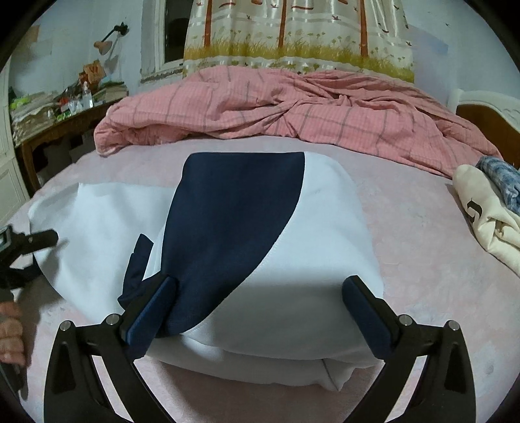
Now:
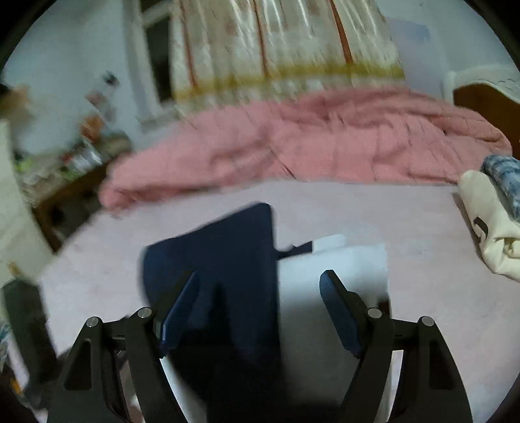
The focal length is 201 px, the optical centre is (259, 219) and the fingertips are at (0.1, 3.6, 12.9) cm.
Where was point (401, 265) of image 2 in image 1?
[403, 220]
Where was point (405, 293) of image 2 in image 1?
[409, 244]
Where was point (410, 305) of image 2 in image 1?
[414, 254]
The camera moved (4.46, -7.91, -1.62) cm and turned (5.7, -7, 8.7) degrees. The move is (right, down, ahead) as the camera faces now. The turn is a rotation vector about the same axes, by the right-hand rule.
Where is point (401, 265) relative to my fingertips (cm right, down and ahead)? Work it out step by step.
Match in image 1: (403, 220)
Lens distortion: too large to triangulate
Estimated depth ≈ 23.2 cm
Right of the camera ≈ 20.6 cm
Down from the camera ≈ 6.6 cm
From the fingertips = (right, down, depth) - fingertips = (20.6, 6.6, 23.2) - (0.1, 3.6, 12.9) = (20.5, 3.0, 10.3) cm
Between the fingers? no
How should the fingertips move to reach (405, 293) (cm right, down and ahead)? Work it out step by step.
Match in image 1: (409, 244)
Lens distortion: too large to triangulate
Estimated depth ≈ 19.2 cm
Right of the camera ≈ 18.7 cm
Down from the camera ≈ 9.5 cm
From the fingertips = (right, down, depth) - fingertips = (18.7, 9.5, 19.2) - (0.1, 3.6, 12.9) = (18.6, 5.9, 6.3) cm
Between the fingers? no
